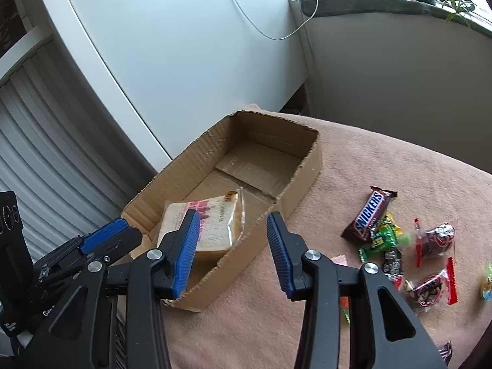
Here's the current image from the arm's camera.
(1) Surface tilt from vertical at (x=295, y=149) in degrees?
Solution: approximately 6 deg
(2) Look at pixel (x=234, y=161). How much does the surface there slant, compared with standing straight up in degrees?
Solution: approximately 88 deg
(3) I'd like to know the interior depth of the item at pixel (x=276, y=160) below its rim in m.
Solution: approximately 0.061 m
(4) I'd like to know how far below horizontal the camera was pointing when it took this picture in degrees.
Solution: approximately 48 deg
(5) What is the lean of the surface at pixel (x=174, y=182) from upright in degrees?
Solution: approximately 10 deg
